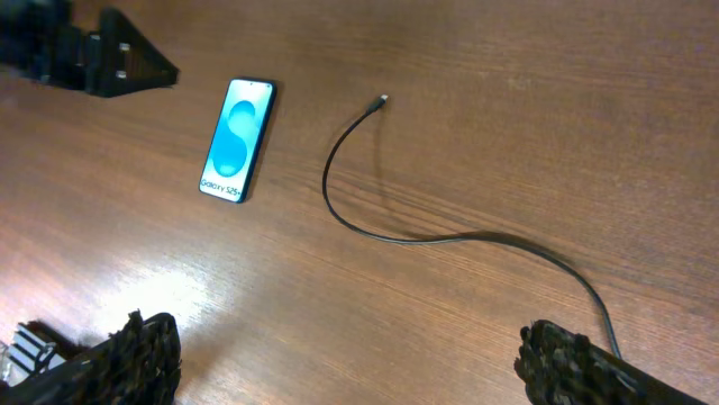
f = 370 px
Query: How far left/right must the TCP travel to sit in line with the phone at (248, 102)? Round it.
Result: 6 in left
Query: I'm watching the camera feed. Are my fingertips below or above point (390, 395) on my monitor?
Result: Above
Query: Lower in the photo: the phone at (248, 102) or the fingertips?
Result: The fingertips
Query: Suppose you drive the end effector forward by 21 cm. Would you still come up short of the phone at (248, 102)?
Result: Yes
